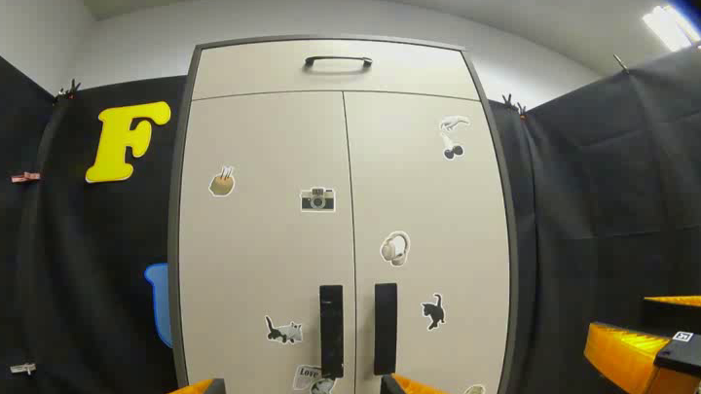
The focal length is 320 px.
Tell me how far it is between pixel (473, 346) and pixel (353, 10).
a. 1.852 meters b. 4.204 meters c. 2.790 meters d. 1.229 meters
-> a
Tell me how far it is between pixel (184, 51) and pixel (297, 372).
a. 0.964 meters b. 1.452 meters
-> b
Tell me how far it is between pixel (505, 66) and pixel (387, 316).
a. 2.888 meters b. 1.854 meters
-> b
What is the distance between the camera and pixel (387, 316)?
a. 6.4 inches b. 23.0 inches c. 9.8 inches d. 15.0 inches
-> d
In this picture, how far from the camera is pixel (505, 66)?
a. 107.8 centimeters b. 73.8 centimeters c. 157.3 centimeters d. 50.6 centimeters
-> c
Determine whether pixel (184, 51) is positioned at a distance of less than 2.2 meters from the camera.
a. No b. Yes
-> b
